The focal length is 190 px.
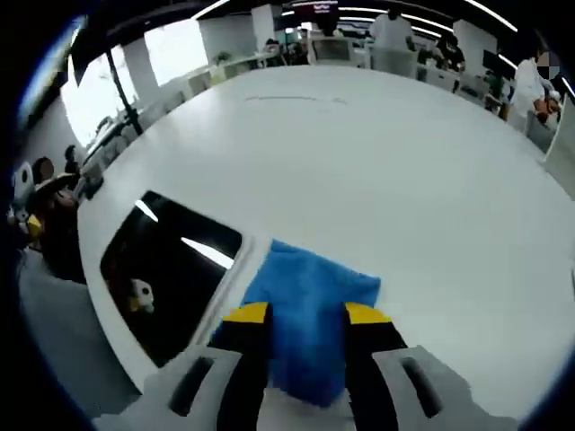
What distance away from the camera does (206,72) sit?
9.847 feet

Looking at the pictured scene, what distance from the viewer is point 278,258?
5.51 inches

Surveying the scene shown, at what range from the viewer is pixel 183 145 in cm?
32.4

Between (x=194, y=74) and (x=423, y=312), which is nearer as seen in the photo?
(x=423, y=312)

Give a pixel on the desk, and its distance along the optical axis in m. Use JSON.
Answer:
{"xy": [378, 171], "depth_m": 0.205}

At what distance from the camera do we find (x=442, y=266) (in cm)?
12.8

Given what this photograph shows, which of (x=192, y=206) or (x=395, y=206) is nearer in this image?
(x=395, y=206)

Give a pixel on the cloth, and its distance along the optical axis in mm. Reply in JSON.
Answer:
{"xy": [309, 310], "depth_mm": 111}

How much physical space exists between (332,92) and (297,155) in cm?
30.3

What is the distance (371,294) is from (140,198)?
1.157 ft

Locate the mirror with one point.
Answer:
(166, 270)

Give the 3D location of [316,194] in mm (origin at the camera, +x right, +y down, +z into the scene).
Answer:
(20, -26, 193)

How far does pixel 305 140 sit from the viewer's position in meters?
0.259

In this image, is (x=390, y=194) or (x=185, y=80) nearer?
(x=390, y=194)

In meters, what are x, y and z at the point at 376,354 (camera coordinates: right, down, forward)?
(0.043, 0.072, 0.076)

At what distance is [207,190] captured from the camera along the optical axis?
0.722 feet

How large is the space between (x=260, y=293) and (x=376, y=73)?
94.6 cm

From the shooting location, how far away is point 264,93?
45.0cm

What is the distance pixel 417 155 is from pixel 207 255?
0.944 feet

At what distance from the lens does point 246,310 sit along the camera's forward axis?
0.105 metres
